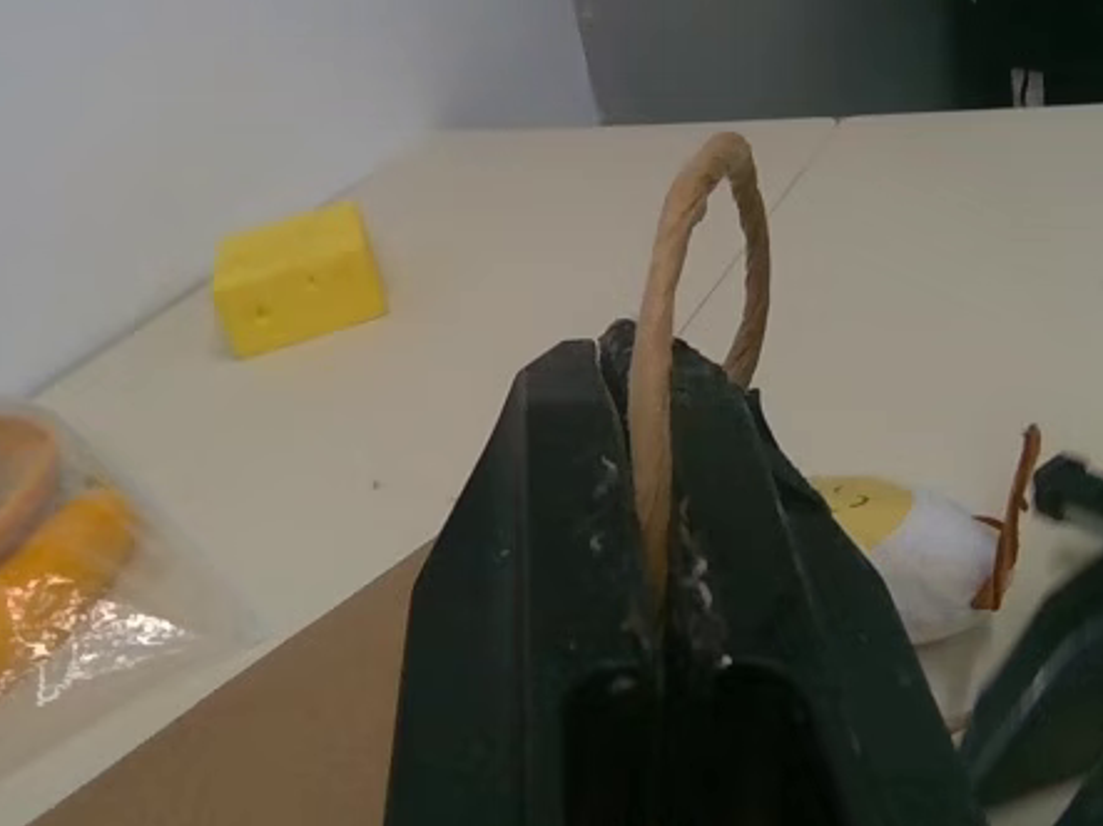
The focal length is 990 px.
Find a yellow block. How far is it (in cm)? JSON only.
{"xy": [292, 279], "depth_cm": 59.3}
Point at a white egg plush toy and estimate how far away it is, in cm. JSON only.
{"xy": [944, 558], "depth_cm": 27.7}
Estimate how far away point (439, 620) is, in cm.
6.1
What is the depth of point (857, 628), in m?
0.060
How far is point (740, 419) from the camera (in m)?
0.072
